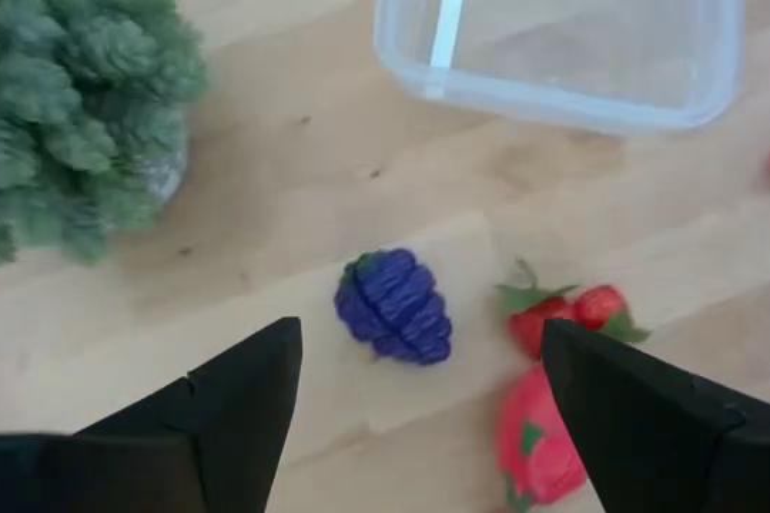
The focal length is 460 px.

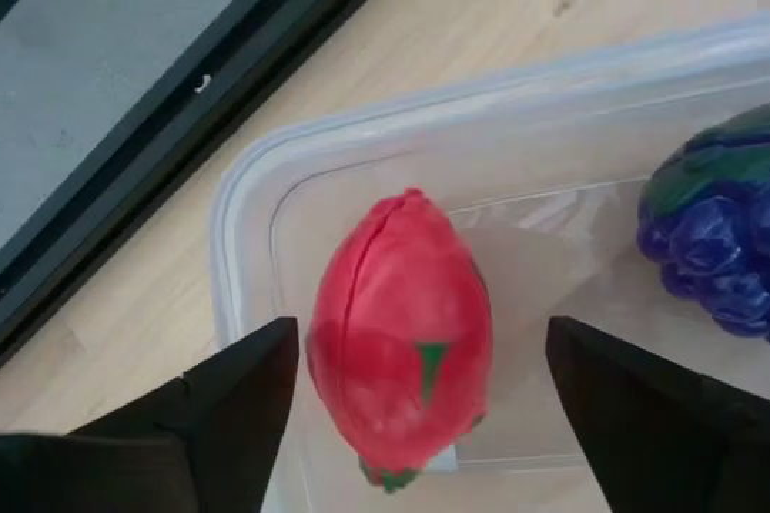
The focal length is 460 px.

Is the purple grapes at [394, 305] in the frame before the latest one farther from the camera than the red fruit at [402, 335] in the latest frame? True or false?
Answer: true
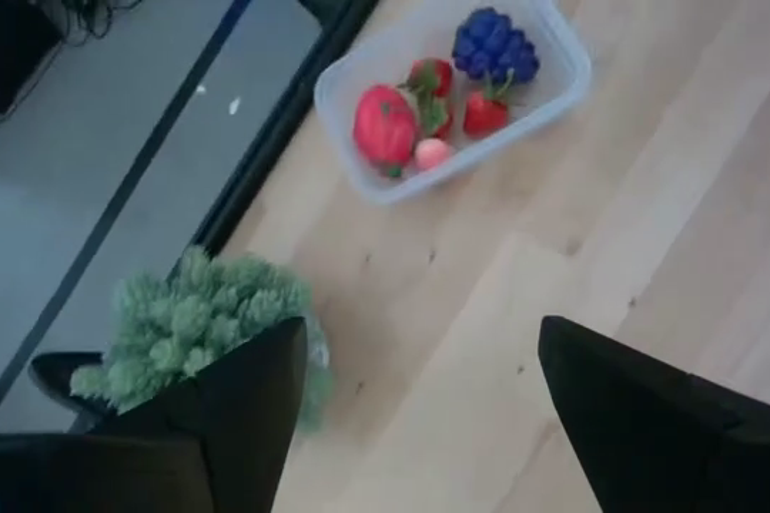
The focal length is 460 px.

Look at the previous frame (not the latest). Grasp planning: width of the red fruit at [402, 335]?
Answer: 4.7 centimetres
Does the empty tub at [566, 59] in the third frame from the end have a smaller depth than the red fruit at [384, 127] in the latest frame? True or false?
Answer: true
